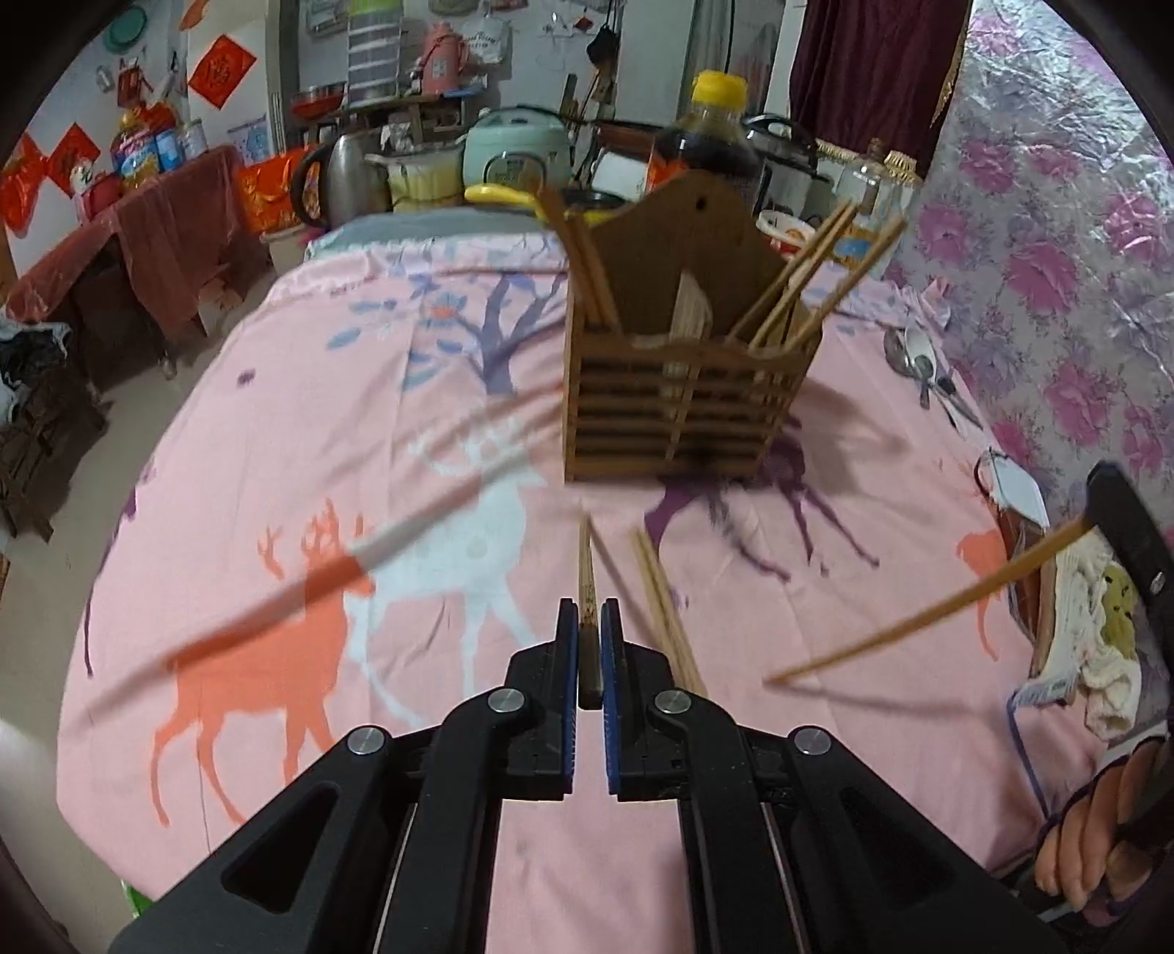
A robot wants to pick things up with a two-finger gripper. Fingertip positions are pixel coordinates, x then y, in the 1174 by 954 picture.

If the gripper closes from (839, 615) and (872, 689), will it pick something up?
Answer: No

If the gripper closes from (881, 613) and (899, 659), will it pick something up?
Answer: Yes

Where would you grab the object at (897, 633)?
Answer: [[873, 602], [903, 673]]

